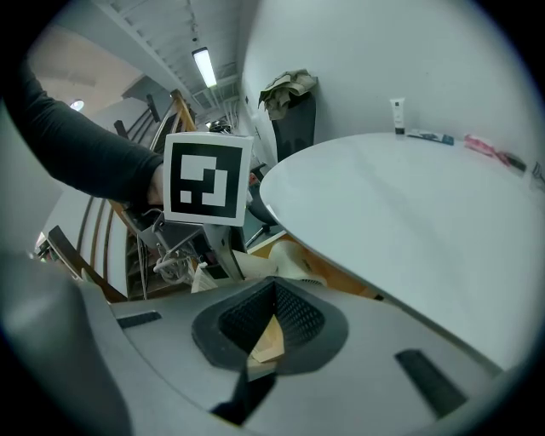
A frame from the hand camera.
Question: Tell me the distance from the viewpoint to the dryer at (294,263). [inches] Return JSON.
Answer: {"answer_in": 6.6}

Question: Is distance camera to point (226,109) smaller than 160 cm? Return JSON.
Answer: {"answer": false}

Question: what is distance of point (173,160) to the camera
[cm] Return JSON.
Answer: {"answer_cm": 7.2}

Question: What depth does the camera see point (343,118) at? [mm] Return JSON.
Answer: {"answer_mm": 578}

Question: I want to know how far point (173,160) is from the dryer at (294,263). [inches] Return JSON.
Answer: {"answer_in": 6.7}

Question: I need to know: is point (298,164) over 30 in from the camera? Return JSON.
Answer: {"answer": false}

